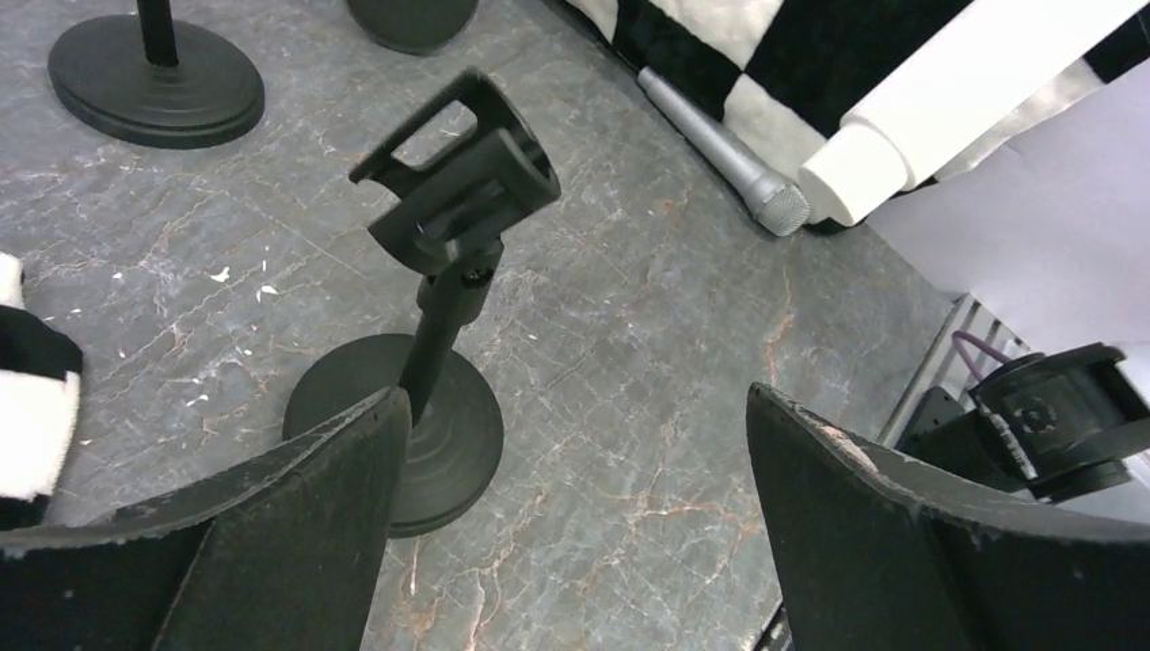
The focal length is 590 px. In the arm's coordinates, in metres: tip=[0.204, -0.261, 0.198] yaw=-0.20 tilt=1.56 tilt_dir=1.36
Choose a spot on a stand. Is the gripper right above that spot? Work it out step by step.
Stand: at (166, 98)
Where the gripper would land: (433, 585)
Error right in the image: about -0.206 m
Error up in the image: about 0.253 m
Image right, in the arm's axes = (cos(yaw), sin(yaw)) = (cos(-0.20), sin(-0.20)) = (0.980, -0.199)
Image up, in the arm's axes = (-sin(yaw), cos(yaw)) = (0.199, 0.980)
Move = error right * image right + error up * image up = -0.206 * (0.980, -0.199) + 0.253 * (0.199, 0.980) = (-0.152, 0.289) m
Goal = tip + move = (0.204, -0.261) + (-0.152, 0.289) = (0.052, 0.028) m
Distance to move = sqrt((-0.152)^2 + 0.289^2) = 0.327 m
Lined up (within 0.02 m)? 0.327 >= 0.02, so no
